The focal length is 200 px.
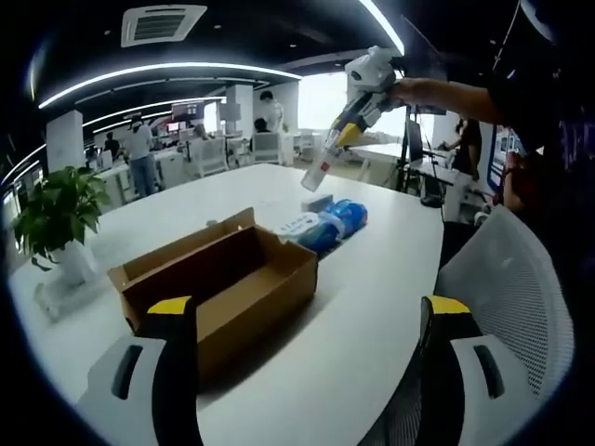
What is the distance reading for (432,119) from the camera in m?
3.50

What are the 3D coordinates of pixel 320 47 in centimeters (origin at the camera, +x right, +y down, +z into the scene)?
(35.7, -405.5, 349.1)

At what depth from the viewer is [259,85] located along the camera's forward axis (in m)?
5.78

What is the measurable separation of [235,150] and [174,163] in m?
1.87

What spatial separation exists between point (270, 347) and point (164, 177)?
3.16m

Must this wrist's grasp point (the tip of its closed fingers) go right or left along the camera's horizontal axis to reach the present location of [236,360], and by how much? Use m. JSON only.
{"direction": "left", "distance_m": 0.093}

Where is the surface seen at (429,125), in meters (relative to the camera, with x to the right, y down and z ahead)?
(2.921, -2.089, 3.603)

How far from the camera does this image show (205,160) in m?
2.58

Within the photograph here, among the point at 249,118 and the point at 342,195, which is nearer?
the point at 342,195

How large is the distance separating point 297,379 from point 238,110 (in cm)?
421.9

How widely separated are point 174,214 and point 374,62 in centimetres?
74.5

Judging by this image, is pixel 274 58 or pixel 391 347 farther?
pixel 274 58

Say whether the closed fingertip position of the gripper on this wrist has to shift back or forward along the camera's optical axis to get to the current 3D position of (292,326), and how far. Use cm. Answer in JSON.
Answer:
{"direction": "forward", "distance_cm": 14.6}

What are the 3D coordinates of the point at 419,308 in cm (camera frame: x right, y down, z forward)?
(20.7, 16.9, 28.4)

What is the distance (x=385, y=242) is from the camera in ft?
1.58

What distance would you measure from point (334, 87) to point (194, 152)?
4.26 meters

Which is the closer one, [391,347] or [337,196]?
[391,347]

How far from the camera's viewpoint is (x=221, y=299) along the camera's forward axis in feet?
1.00

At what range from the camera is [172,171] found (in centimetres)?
252.0

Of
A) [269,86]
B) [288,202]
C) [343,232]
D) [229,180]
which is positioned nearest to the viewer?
[343,232]

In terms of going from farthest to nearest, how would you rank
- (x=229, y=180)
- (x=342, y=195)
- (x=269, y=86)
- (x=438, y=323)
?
(x=269, y=86) > (x=229, y=180) > (x=342, y=195) > (x=438, y=323)

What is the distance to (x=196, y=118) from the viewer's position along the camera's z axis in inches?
109.35

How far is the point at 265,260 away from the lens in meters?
0.40

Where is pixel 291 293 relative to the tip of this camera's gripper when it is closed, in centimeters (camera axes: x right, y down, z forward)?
(-1.7, 6.1, 14.0)

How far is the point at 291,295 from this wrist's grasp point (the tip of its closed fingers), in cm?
15.8

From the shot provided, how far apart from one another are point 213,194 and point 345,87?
5.31 metres

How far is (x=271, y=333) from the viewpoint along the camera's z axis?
10.00 inches
